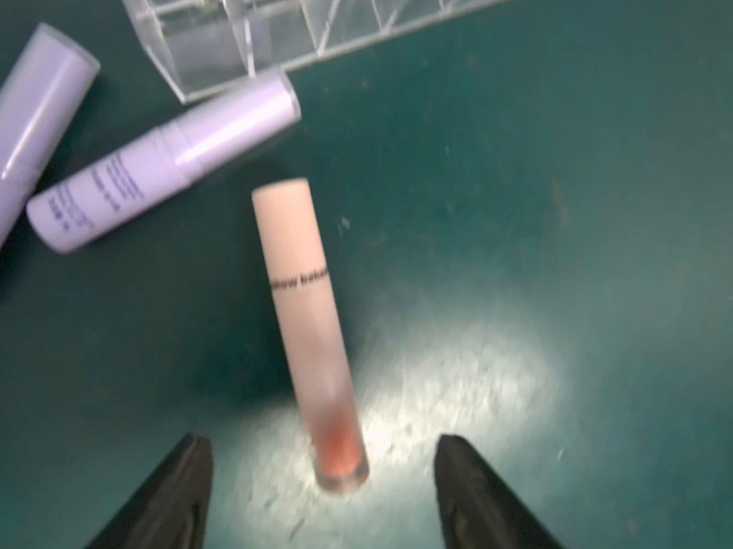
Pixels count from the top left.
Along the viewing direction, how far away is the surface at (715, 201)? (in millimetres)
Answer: 167 millimetres
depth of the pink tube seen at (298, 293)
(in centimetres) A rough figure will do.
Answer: 11 centimetres
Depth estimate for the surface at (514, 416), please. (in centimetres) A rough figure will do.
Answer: 15 centimetres
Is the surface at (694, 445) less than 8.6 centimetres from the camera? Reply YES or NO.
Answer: NO
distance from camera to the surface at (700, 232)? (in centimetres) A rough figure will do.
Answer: 17 centimetres
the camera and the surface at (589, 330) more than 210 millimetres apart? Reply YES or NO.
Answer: NO
